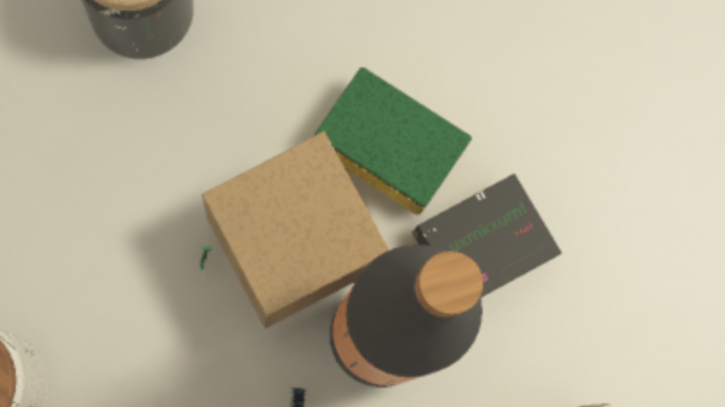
From where the picture was taken, pixel 289,287 is about 743 mm away.
From where the picture was taken, the sponge at 393,140 is about 830 mm away.
From where the picture was taken, pixel 439,69 is about 883 mm away.
